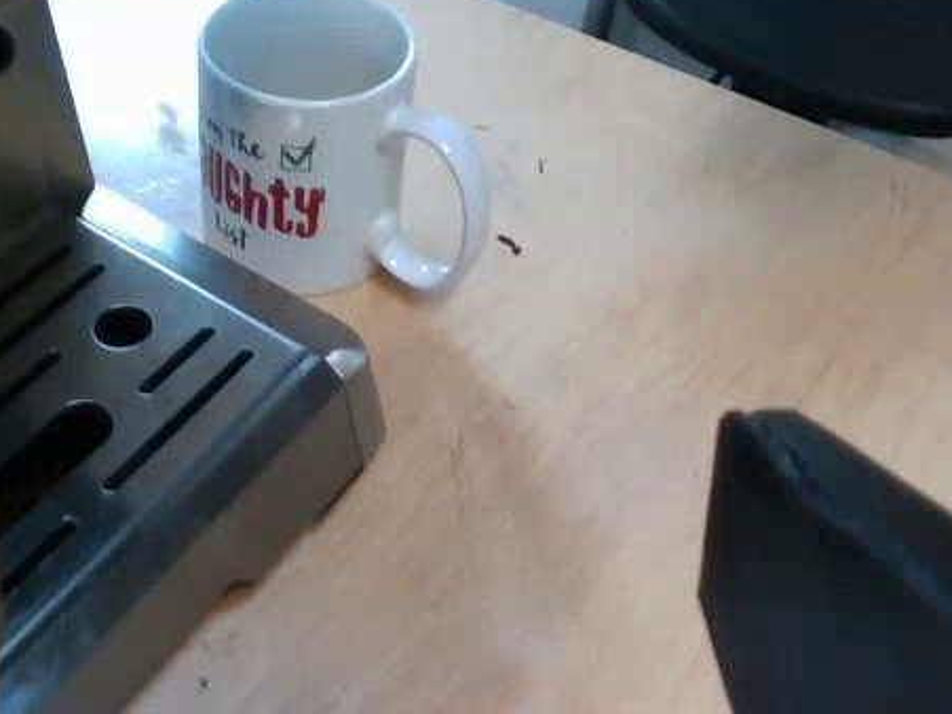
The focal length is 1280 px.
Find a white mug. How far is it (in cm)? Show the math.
Position in the image: (307, 123)
Endpoints: (201, 140), (471, 135)
Apparent size = √((471 - 201)² + (140 - 135)²) = 270 px
Actual size ≈ 10.0 cm
Depth = focal length × actual size / apparent size = 1280 × 10.0 / 270 = 47.4 cm
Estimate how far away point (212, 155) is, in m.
0.476
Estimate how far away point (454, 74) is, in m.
0.618
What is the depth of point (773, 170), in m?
0.575
